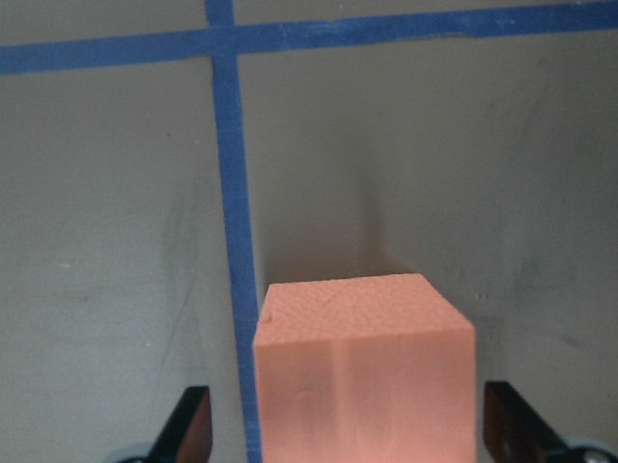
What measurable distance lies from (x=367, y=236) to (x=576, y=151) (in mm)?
85

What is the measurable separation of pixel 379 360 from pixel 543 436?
0.042m

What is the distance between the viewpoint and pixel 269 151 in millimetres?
168

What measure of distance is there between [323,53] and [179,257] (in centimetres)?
9.4

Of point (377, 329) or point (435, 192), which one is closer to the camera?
point (377, 329)

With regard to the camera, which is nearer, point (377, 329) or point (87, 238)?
point (377, 329)

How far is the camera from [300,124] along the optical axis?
0.167 m

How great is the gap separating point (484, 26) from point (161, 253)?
148 millimetres

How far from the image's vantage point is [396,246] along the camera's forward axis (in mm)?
174

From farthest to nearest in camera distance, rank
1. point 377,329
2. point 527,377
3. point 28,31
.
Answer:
point 527,377, point 28,31, point 377,329

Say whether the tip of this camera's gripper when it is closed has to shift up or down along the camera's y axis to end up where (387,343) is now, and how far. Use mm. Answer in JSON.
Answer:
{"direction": "up", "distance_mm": 29}

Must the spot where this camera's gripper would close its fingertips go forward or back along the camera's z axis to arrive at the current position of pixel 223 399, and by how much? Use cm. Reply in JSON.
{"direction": "forward", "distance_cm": 2.4}

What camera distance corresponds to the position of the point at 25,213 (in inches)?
6.74

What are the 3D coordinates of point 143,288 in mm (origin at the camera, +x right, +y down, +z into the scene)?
(-68, 24, 176)

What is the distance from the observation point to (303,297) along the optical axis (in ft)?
0.513

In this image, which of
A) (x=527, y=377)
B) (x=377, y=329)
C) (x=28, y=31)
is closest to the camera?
(x=377, y=329)

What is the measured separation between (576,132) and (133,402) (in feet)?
0.673

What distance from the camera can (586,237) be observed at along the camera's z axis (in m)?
0.174

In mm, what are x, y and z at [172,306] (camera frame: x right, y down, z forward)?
(-57, 31, 177)

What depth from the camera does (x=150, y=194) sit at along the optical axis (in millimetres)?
170

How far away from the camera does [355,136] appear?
167 mm

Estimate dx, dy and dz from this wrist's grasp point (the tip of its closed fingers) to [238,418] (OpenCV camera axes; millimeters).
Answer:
(-43, 19, 26)

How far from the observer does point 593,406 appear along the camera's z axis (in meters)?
0.185

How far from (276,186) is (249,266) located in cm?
3.3

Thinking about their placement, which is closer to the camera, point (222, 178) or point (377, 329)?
point (377, 329)

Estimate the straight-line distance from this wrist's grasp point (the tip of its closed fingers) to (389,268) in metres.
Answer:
0.051

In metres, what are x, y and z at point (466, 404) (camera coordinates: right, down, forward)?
(0.042, 0.049, 0.123)
